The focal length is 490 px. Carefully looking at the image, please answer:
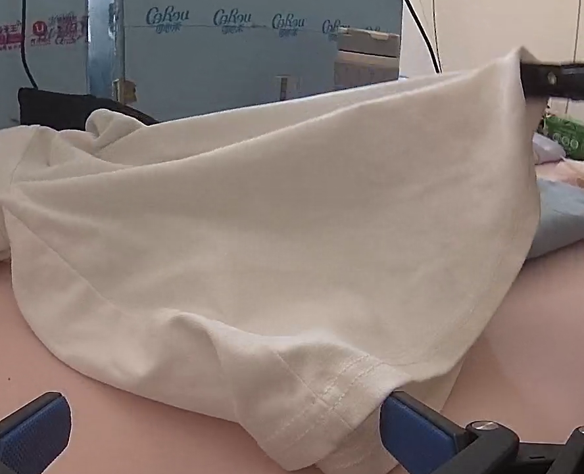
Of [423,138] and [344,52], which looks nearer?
[423,138]

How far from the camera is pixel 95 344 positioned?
18.8 cm

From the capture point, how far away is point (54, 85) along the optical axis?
0.47 m

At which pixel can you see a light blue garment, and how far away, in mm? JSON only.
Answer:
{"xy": [567, 222], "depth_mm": 380}

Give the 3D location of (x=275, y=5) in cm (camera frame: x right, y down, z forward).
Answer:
(-1.4, -30.7, 60.2)

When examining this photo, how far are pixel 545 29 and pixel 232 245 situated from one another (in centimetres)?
207.1

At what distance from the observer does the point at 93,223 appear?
21.5cm

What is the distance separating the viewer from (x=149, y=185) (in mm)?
216

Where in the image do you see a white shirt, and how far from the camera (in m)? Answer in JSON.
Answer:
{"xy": [271, 235], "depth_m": 0.208}

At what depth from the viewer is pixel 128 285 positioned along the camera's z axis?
19.9 cm

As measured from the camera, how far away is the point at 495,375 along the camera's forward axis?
0.739 feet

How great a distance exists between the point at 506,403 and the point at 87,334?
0.19 meters

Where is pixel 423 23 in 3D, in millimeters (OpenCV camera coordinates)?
(643, -1010, 2121)

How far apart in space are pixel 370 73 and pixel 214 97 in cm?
19.6

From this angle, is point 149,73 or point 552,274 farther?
point 149,73

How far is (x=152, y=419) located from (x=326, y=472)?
7.0 centimetres

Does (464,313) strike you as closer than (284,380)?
No

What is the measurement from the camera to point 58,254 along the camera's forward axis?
211 millimetres

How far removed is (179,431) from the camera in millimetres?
172
